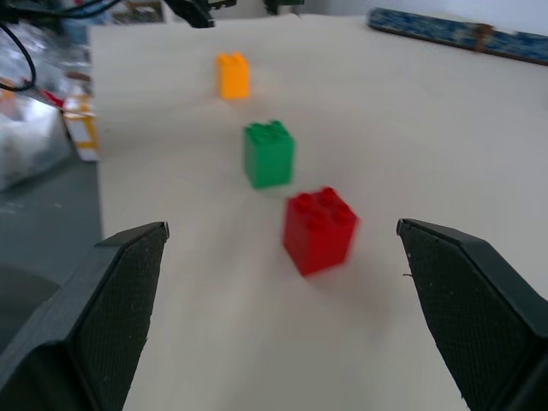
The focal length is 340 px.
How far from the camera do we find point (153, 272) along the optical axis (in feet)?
0.300

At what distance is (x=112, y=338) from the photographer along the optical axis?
0.215ft

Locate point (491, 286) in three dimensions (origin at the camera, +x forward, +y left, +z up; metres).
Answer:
(0.064, -0.043, -0.016)

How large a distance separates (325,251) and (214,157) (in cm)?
14.3

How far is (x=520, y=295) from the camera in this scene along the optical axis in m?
0.062

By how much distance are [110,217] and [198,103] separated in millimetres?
185

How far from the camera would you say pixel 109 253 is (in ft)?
0.237

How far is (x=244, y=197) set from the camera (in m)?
0.247

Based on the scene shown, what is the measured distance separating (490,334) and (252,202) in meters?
0.189

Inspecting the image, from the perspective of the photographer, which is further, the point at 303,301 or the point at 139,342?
the point at 303,301

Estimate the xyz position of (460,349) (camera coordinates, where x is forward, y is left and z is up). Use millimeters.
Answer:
(72, -41, -32)

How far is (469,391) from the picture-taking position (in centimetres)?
7.0

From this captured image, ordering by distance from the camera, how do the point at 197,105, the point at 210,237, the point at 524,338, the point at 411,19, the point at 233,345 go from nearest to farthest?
the point at 524,338 → the point at 233,345 → the point at 210,237 → the point at 197,105 → the point at 411,19

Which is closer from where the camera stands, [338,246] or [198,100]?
[338,246]

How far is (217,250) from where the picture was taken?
0.675 ft

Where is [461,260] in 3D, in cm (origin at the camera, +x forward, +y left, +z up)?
(7.2, -4.1, -1.2)

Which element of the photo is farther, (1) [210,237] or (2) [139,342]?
(1) [210,237]

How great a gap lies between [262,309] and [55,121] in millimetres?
1480

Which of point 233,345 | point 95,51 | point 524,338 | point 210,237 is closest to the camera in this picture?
point 524,338

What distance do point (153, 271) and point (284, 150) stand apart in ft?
0.539

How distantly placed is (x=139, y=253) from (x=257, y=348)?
99mm

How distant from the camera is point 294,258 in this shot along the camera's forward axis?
197mm

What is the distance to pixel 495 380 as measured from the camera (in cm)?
6.3
